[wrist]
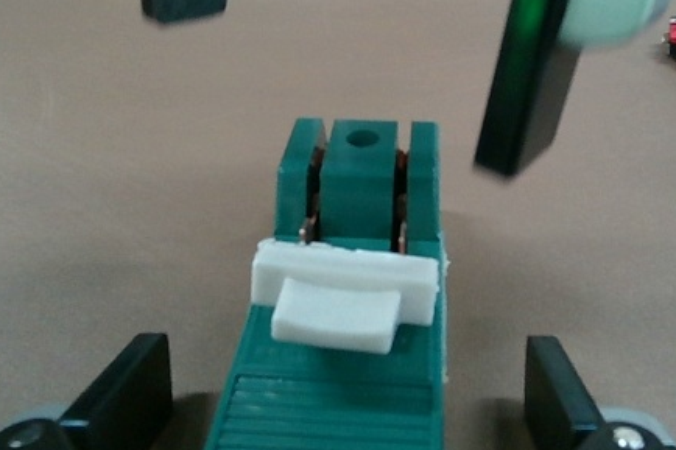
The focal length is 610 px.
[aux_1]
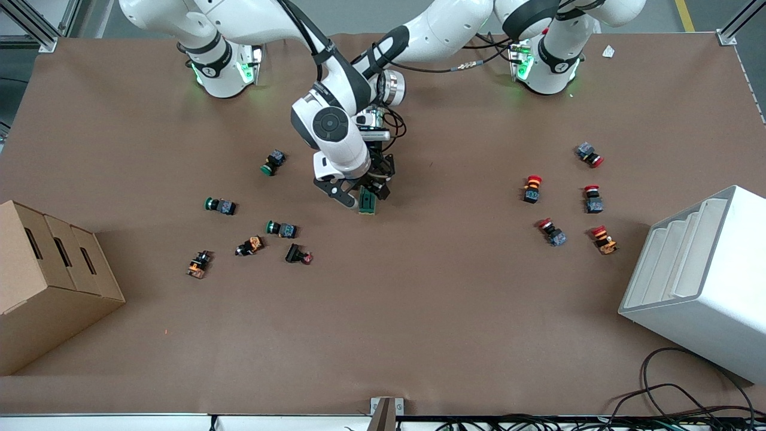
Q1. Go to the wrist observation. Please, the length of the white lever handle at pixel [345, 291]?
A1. 3.7 cm

